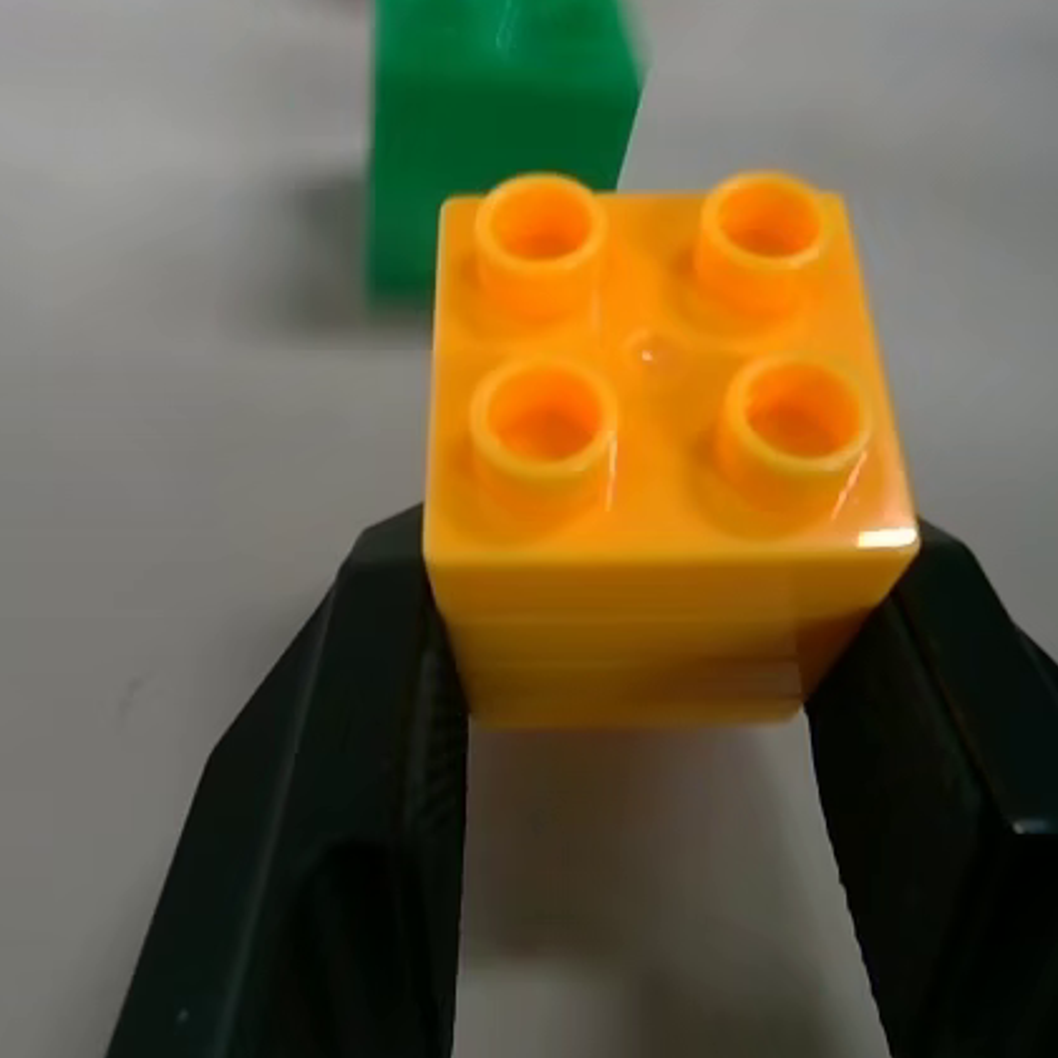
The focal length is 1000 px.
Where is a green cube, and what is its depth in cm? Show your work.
Pixel: (502, 91)
Edge pixels: (373, 84), (640, 92)
Apparent span = sqrt((640 - 373)^2 + (92 - 84)^2) = 267 px
Actual span ≈ 3.2 cm
Depth = focal length * actual span / apparent span = 1000 * 3.2 / 267 = 12.0 cm
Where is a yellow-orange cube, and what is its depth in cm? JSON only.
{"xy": [651, 447], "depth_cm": 7.1}
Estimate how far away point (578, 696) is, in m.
0.084
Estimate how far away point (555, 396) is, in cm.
7.1
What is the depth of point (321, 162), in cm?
15.9
